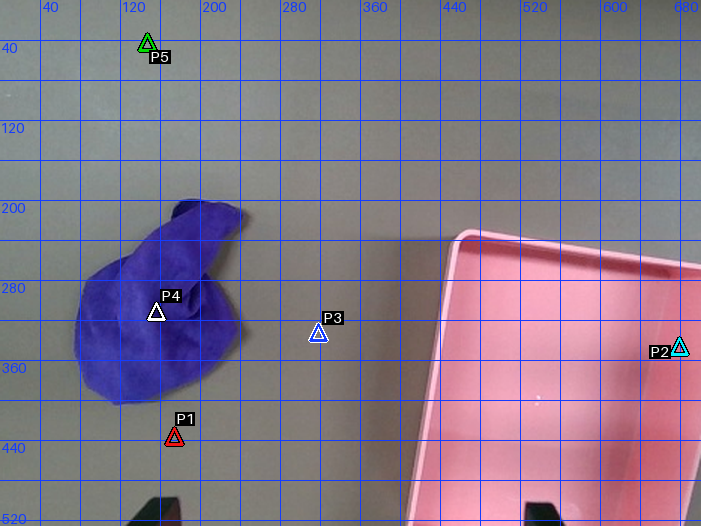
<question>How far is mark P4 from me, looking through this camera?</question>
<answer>About 0.541m.</answer>
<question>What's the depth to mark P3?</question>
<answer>About 0.572m.</answer>
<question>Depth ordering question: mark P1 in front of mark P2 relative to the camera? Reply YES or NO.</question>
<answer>NO.</answer>
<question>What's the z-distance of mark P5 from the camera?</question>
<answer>About 0.554m.</answer>
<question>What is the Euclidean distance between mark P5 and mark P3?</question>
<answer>About 0.308m.</answer>
